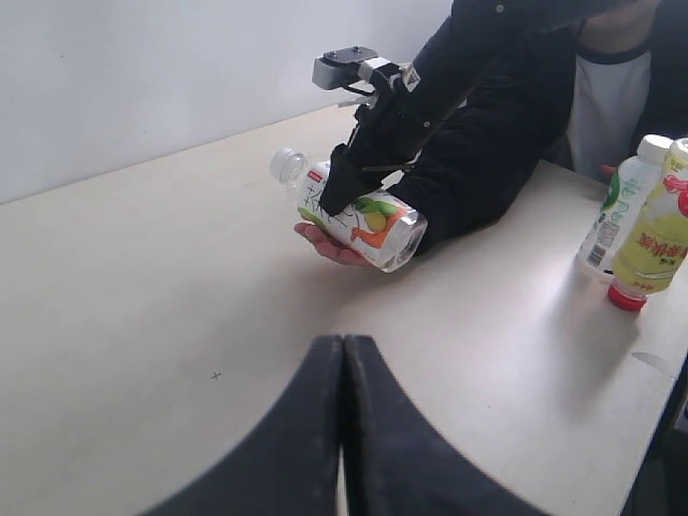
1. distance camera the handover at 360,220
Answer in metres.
0.491 metres
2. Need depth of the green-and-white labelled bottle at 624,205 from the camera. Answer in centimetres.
58.1 centimetres
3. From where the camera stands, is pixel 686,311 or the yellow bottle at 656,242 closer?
the yellow bottle at 656,242
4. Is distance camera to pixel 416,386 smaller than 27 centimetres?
no
